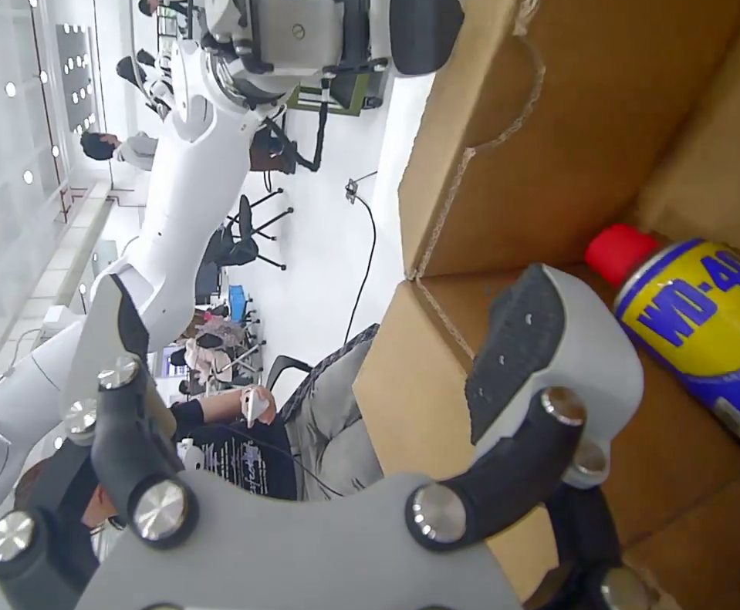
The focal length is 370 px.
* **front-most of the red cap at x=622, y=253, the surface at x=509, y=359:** The surface at x=509, y=359.
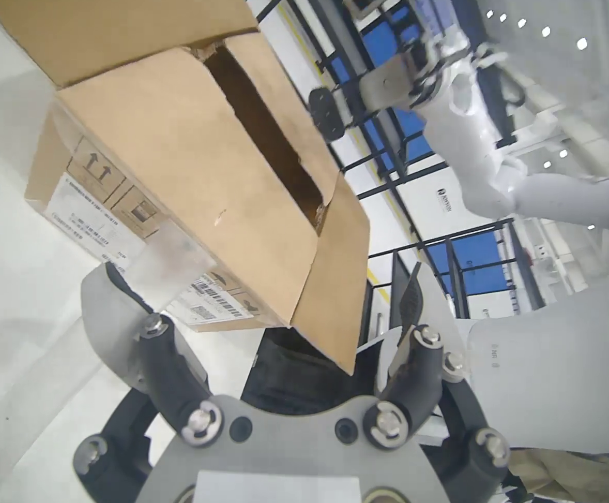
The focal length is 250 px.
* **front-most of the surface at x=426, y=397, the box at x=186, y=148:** The surface at x=426, y=397.
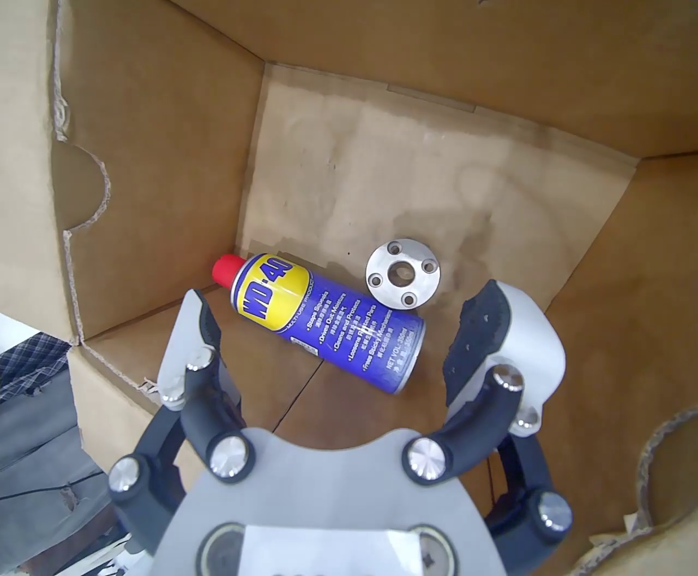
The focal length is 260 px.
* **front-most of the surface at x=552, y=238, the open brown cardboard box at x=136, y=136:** The open brown cardboard box at x=136, y=136.
